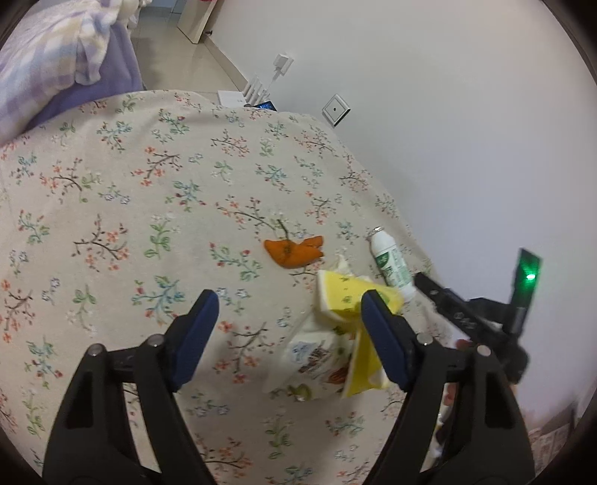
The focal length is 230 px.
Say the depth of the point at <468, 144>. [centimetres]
41.4

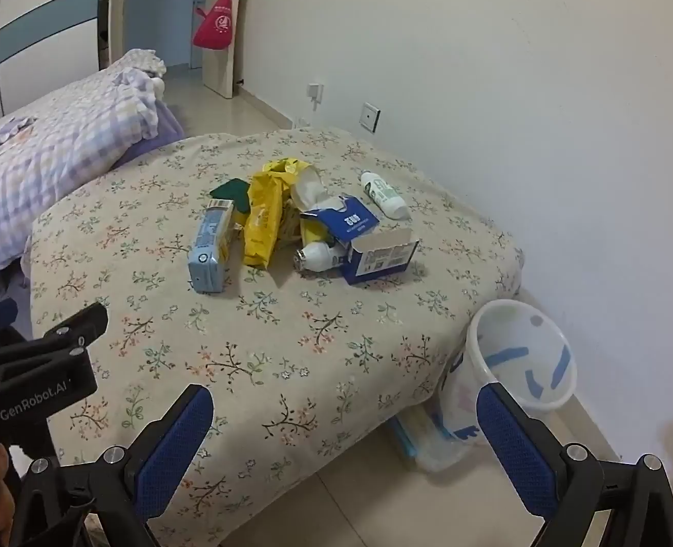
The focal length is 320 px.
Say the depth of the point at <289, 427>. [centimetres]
26.0

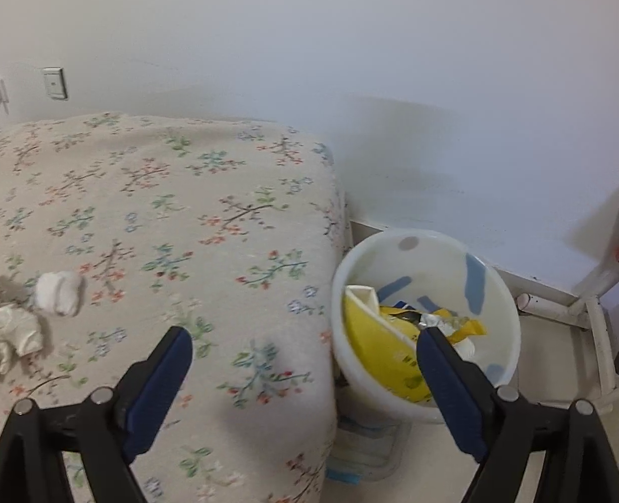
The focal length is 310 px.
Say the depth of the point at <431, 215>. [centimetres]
55.5

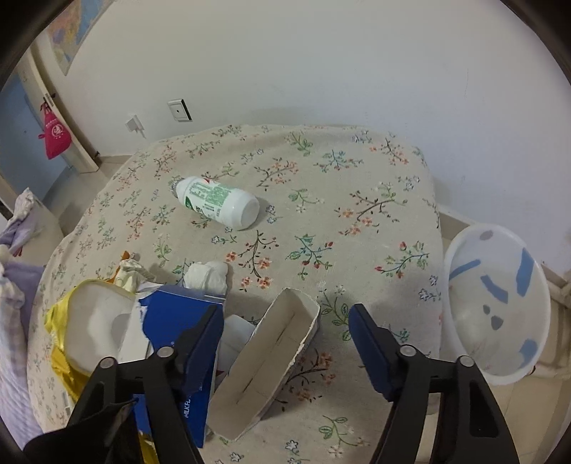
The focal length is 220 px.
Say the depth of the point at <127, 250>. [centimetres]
23.8

